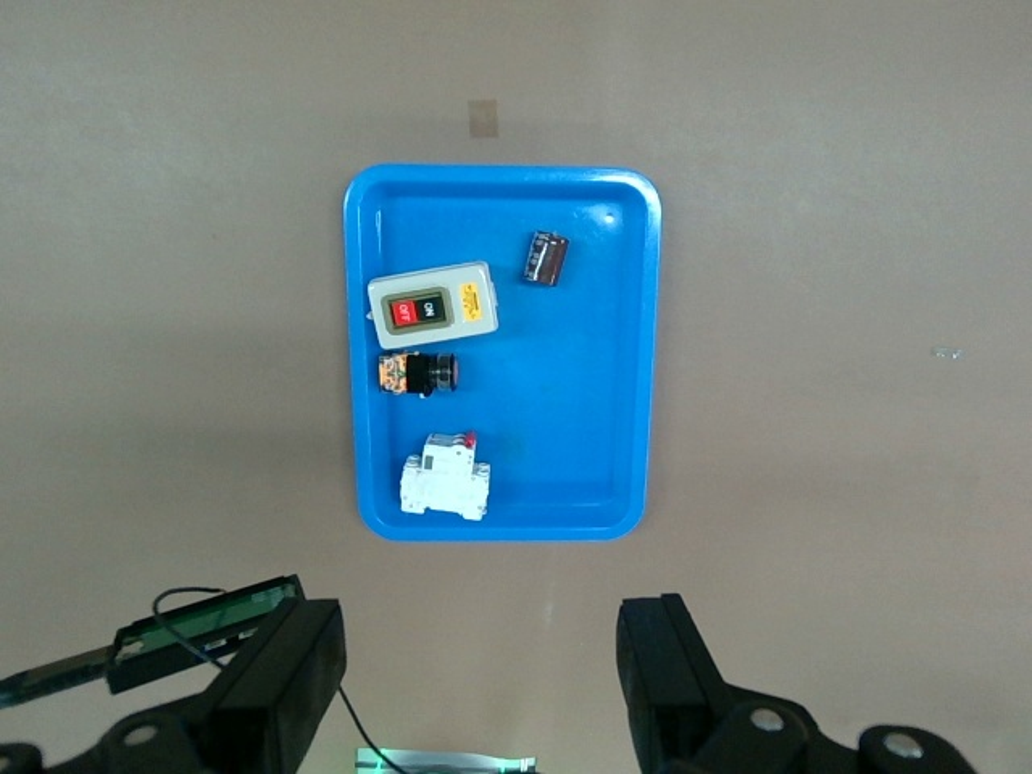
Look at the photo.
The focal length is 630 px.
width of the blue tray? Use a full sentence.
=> The real width of the blue tray is roughly 26.3 centimetres.
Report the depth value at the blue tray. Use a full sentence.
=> The camera depth at the blue tray is 58.3 centimetres.
